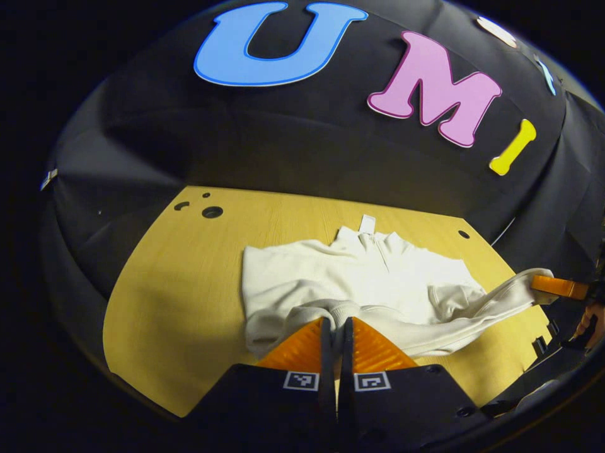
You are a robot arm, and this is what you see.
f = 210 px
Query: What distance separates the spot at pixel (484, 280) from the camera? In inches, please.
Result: 15.1
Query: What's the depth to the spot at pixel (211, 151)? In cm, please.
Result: 44.5
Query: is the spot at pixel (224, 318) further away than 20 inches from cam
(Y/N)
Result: N
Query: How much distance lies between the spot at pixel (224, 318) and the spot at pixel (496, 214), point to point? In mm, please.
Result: 1047
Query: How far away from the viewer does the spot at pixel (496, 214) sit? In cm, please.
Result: 58.2
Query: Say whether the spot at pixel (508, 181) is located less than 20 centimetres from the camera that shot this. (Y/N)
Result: N
